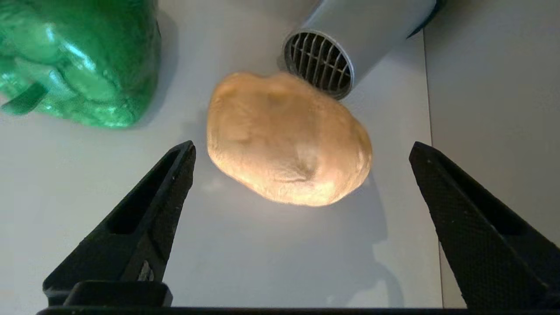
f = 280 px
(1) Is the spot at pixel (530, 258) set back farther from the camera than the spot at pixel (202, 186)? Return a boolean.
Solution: false
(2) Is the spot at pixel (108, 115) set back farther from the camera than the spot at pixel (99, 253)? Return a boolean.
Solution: true
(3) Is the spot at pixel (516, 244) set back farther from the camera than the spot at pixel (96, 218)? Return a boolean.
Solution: false
